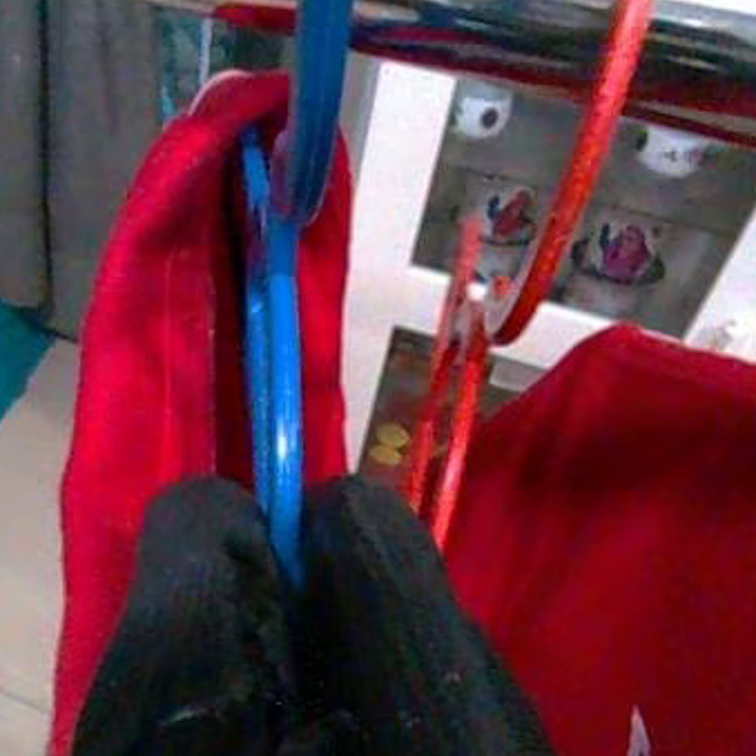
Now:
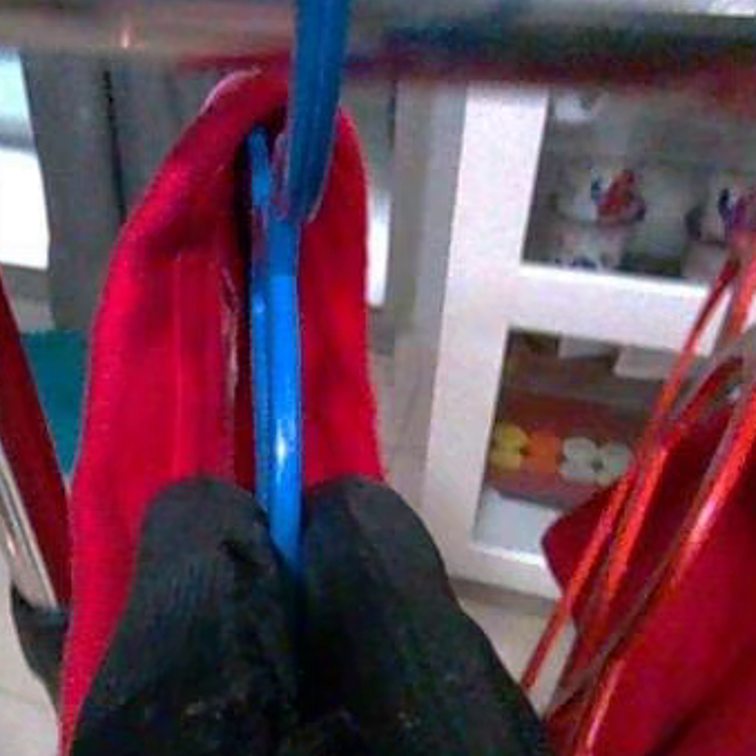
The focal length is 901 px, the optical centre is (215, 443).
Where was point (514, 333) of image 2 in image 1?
[398, 332]
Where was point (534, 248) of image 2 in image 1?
[425, 254]
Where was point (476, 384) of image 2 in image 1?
[359, 377]
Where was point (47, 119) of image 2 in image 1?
out of view
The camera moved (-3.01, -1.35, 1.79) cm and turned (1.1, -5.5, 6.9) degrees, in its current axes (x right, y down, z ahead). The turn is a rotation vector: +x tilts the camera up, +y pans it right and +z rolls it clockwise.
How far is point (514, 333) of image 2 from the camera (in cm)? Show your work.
Match in image 1: (398, 332)
Lens distortion: small
Corrected for the turn = (398, 332) rotated by (-1.1, 5.5, -6.9) degrees = (475, 320)
Disparity in x = 475 - 514 = -39 px
Pixels from centre = 475 - 215 = 260 px
Depth = (focal length · move right - pixels from centre · move ahead) / disparity = (901 · (-3.01) - 260 · 1.79) / (-39) = (-2712.01 - 465.4) / (-39) = -3177.41 / (-39) = 81.5 cm
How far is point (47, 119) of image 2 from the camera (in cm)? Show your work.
Match in image 1: out of view, so can't triangulate
Depth by eye ≈ 107.4 cm
